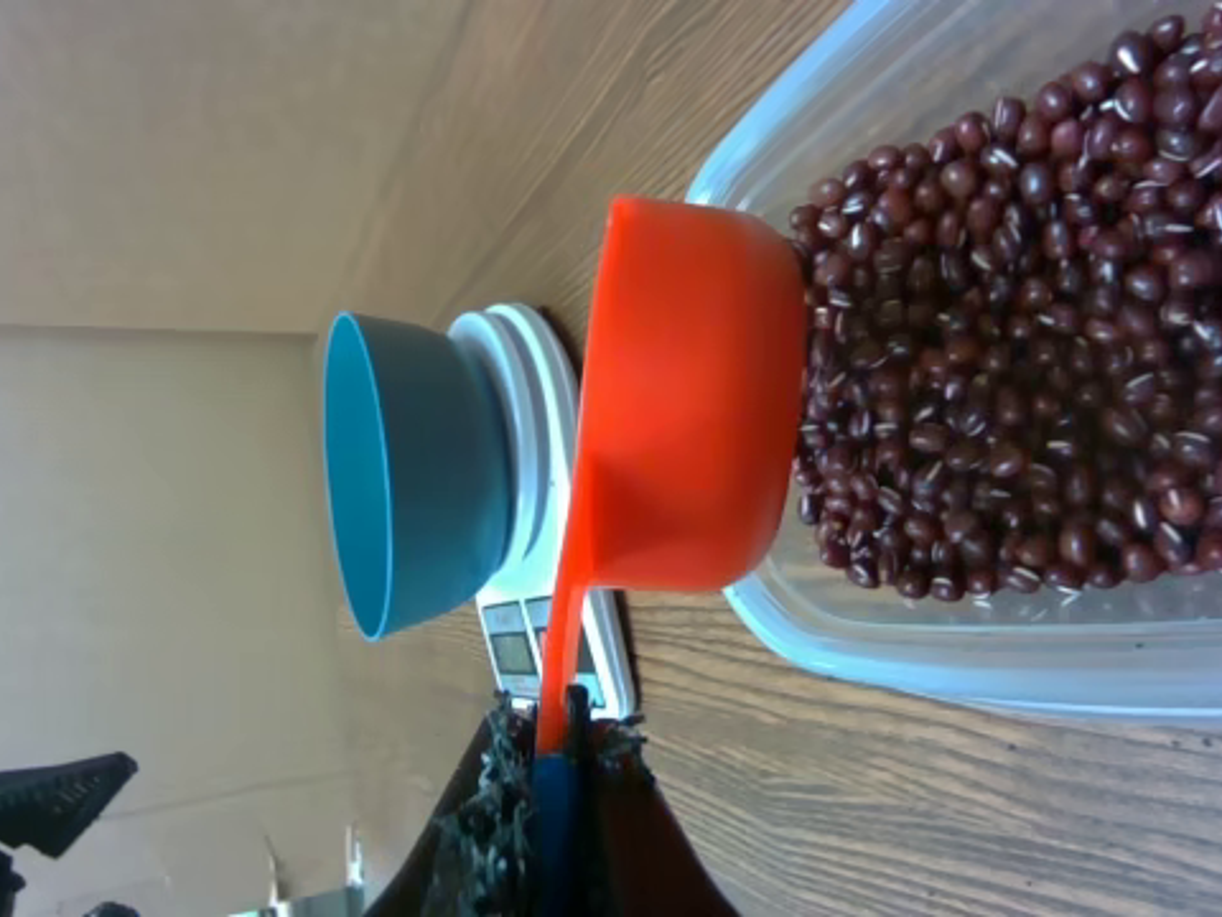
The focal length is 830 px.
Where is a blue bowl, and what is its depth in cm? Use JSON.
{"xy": [416, 449], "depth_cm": 35.3}
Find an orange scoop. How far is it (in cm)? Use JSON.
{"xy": [693, 368], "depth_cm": 11.0}
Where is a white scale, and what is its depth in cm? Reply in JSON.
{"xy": [507, 334], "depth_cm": 40.9}
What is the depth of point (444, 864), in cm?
6.1
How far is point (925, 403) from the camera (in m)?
0.170
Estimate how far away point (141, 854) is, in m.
1.014
